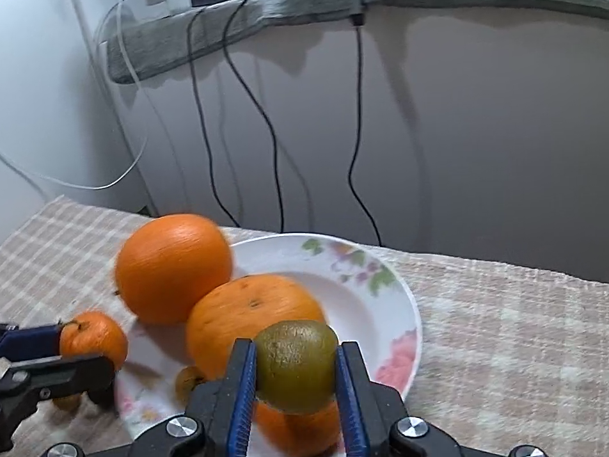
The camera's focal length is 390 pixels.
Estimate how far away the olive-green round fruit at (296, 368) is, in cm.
12.6
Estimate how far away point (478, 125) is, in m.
0.368
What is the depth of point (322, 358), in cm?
11.9
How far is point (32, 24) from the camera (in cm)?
42.4
